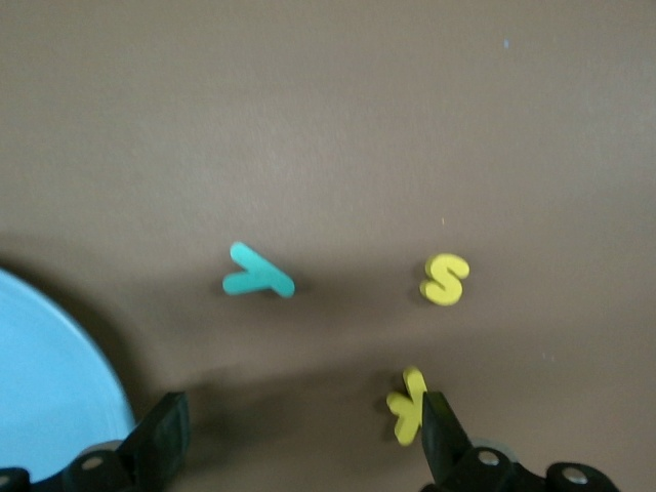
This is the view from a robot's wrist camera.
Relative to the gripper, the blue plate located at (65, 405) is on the left.
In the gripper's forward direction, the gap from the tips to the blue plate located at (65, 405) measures 1 cm.
